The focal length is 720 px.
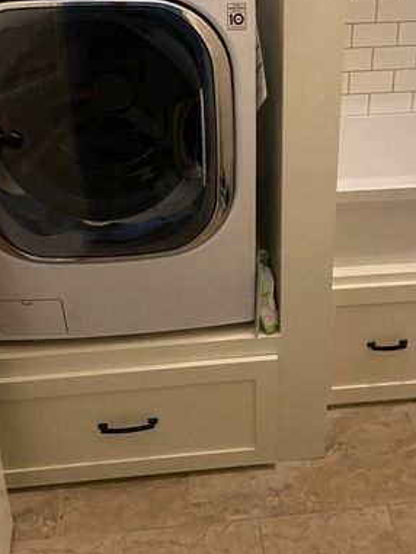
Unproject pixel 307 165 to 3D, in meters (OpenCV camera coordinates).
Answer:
(0.23, -0.25, 1.60)

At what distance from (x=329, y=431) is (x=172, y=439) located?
0.47 m

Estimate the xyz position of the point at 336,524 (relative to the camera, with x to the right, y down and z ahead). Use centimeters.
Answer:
(32, 61, 180)

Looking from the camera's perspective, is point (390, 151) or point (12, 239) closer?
point (12, 239)

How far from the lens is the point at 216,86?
4.85 ft

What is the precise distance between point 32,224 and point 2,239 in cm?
7

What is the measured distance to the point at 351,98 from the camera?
242 cm

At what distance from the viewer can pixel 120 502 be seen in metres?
1.90

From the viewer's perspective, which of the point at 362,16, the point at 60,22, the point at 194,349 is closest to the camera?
the point at 60,22

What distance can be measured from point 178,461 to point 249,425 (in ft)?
0.69

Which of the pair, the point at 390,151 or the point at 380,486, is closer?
the point at 380,486

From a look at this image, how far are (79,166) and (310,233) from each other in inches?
21.6

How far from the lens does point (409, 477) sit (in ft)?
6.28

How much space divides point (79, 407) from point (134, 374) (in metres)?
0.17

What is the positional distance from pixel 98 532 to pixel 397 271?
1.02 m

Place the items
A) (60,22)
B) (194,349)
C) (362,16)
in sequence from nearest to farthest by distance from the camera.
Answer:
(60,22) → (194,349) → (362,16)

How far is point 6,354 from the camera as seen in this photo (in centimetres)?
177

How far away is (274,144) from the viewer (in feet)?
5.52

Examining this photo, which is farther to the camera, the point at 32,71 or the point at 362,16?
the point at 362,16

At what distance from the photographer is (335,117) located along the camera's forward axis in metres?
1.55

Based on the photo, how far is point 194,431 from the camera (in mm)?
1891

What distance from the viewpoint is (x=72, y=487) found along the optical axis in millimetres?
1950

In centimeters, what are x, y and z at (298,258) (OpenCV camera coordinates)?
(22, -5, 170)
